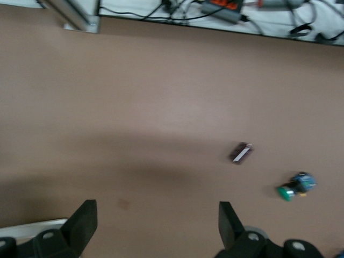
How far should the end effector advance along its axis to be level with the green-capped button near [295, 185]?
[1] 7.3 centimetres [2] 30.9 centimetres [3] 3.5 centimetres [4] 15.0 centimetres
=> 2
